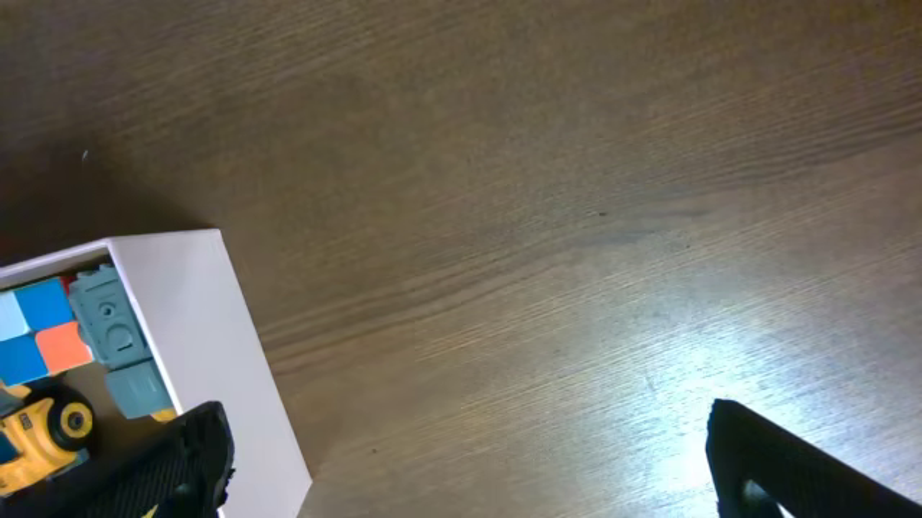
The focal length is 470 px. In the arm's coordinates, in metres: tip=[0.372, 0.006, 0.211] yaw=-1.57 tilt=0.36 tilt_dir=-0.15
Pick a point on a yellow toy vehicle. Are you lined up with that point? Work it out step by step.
Yellow toy vehicle: at (46, 429)
Going straight down, the gripper lands at: (440, 284)
Offset right in the image: about -0.231 m
Offset up in the image: about -0.082 m
Image right, in the arm's axes = (cos(yaw), sin(yaw)) = (cos(-1.57), sin(-1.57)) = (0.001, -1.000)
Image up, in the arm's axes = (-sin(yaw), cos(yaw)) = (1.000, 0.001)
Move = offset right * image right + offset up * image up = -0.231 * (0.001, -1.000) + (-0.082) * (1.000, 0.001) = (-0.082, 0.231) m
New position = tip + move = (0.372, 0.006) + (-0.082, 0.231) = (0.290, 0.237) m
Distance to move = sqrt((-0.082)^2 + 0.231^2) = 0.245 m
Lined up (within 0.02 m)? 0.245 >= 0.02, so no
